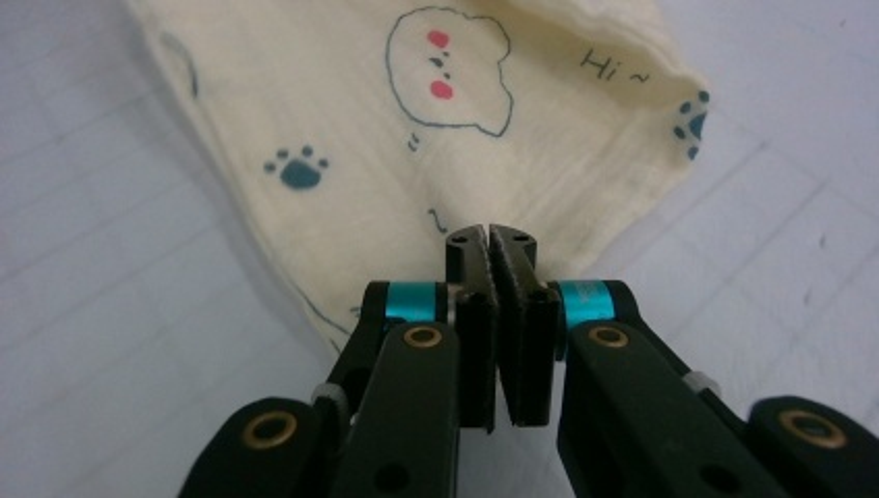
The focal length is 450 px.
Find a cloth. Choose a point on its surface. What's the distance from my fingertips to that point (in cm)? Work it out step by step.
Where the fingertips would meet: pixel (474, 274), depth ≈ 11.2 cm
Cloth: pixel (405, 119), depth ≈ 12.4 cm
Forward = object depth − fingertip depth = 12.4 − 11.2 = 1.2 cm
Right of the fingertips ≈ -1.8 cm
Down from the fingertips ≈ -4.2 cm
Distance = √(forward² + right² + down²) = √(1.2² + (-1.8)² + (-4.2)²) = 4.7 cm
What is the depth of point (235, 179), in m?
0.13
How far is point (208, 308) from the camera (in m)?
0.11
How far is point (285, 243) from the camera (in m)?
0.12
